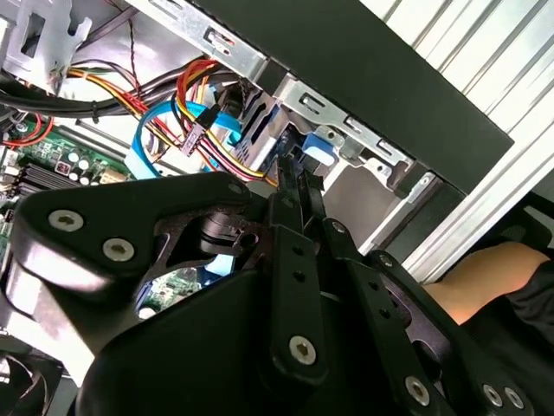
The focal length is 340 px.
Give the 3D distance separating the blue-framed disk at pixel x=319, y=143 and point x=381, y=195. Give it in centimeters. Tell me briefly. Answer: Somewhere around 7.7 cm.
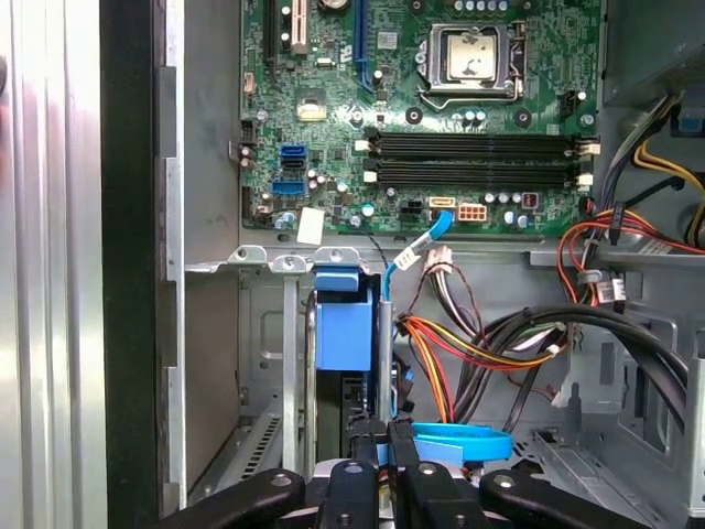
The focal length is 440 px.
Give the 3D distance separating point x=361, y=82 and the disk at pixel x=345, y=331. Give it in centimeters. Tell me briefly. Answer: Somewhere around 20.4 cm.
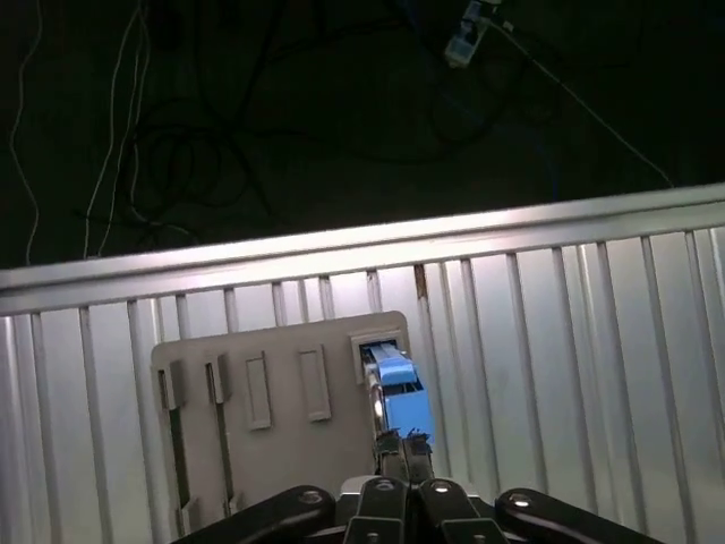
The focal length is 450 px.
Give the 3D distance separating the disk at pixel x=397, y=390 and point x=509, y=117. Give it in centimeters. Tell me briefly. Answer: Somewhere around 118.4 cm.
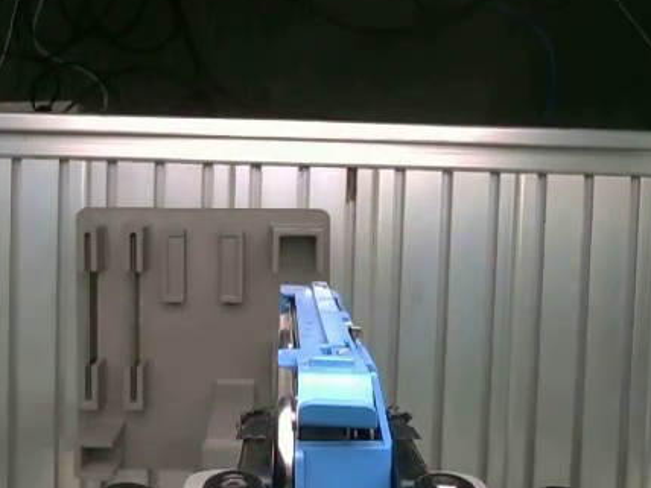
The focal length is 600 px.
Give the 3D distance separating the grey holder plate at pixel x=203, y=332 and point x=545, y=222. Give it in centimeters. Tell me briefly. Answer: Somewhere around 29.8 cm.
